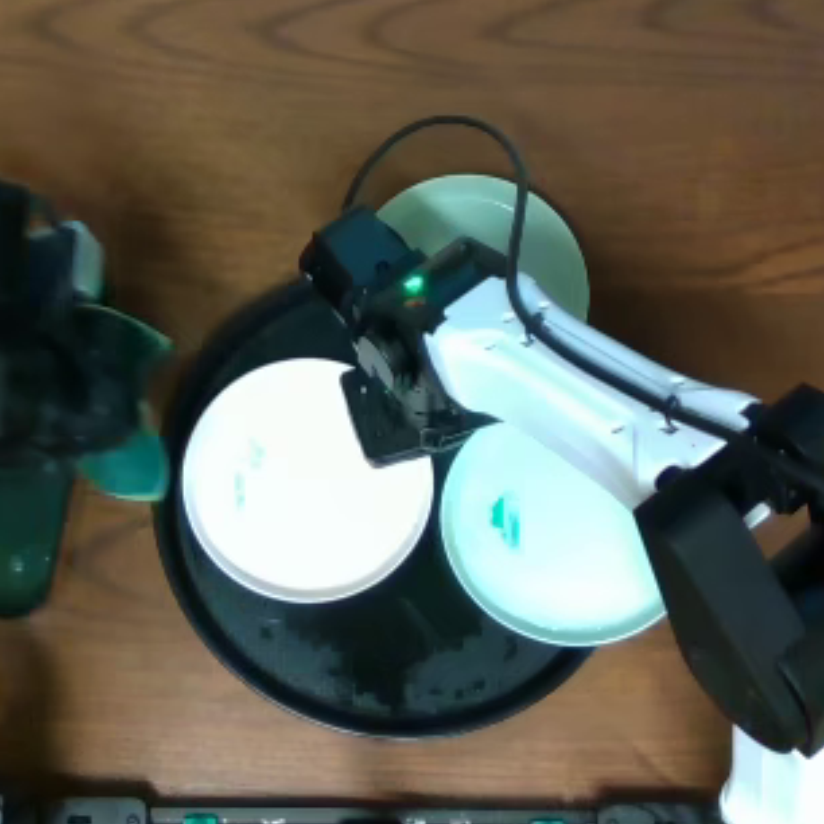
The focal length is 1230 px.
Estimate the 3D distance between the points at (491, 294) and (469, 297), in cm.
1.2
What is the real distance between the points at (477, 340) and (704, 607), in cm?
18.0
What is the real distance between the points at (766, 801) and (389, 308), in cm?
31.7
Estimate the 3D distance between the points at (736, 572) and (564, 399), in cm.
11.4
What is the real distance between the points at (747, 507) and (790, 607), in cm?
5.1
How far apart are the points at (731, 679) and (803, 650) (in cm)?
3.3
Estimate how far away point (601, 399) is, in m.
0.543
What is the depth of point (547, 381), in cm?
56.7
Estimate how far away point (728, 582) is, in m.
0.473
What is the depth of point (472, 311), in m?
0.626
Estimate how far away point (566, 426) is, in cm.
56.0
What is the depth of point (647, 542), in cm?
49.1
